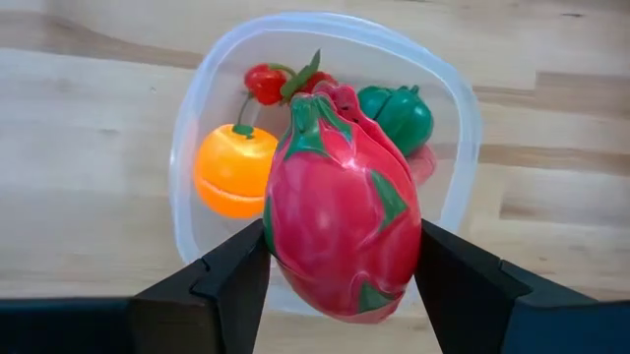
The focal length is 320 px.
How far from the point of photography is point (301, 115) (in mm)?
88

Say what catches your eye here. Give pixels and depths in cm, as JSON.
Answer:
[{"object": "pink-red dragon fruit", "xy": [339, 206], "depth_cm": 8.2}]

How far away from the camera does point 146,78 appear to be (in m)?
0.203

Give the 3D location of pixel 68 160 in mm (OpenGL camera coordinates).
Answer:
(-165, 13, -209)

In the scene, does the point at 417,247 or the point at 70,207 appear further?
the point at 70,207

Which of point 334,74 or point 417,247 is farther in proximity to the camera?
point 334,74

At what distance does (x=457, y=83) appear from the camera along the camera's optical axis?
0.223m

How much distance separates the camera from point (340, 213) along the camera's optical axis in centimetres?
8.2

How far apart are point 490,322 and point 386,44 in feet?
0.626

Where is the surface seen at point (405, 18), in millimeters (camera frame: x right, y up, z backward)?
(58, 107, -210)

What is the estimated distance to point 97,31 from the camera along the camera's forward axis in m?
0.195

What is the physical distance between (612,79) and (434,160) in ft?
0.476

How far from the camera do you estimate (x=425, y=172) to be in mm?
203

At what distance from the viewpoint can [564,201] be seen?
253 mm

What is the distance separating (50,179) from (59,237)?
4.1 centimetres

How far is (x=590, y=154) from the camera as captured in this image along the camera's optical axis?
0.246 meters

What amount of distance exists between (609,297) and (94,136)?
0.435m

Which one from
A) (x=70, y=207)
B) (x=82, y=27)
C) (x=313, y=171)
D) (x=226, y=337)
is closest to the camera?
(x=226, y=337)
